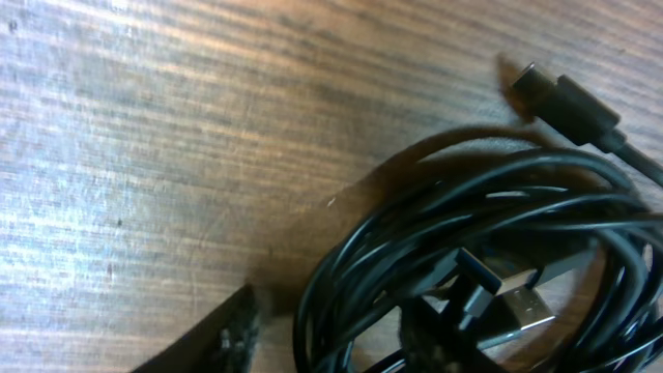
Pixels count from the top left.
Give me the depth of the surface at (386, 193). 9.0 centimeters.
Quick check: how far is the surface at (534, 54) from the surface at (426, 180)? 4.0 centimeters.
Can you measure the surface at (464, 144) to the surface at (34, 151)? 10.1 centimeters.
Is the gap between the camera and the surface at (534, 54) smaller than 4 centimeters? No.
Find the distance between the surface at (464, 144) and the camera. 8.8 centimeters.
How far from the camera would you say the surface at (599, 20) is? 8.1 centimeters.
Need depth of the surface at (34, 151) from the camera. 7.3 centimeters.
